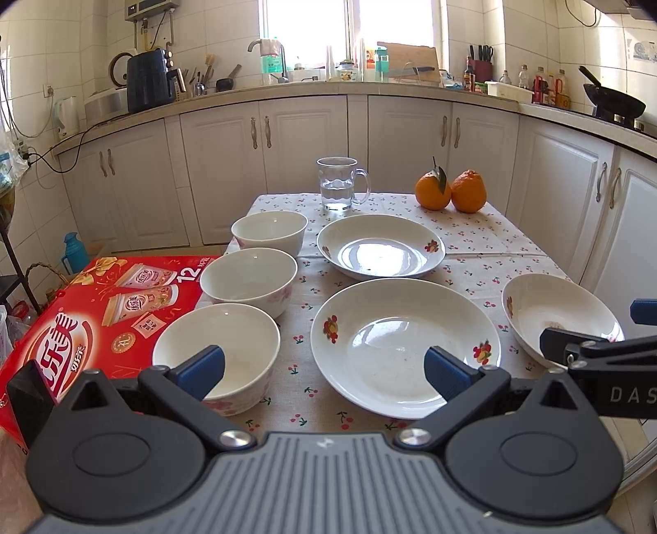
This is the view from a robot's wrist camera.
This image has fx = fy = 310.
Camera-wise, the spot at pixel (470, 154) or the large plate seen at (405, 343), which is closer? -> That would be the large plate seen at (405, 343).
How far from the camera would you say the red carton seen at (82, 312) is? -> Depth: 38.3cm.
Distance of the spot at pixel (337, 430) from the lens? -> It's about 22.0cm away.
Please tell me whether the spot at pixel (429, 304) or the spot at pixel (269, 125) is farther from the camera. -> I'd go with the spot at pixel (269, 125).
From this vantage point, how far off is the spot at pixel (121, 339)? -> It's 34.1cm away.
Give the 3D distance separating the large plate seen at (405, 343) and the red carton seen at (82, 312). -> They're about 48.5cm apart.
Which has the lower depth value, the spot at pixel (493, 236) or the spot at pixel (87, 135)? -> The spot at pixel (493, 236), I think.
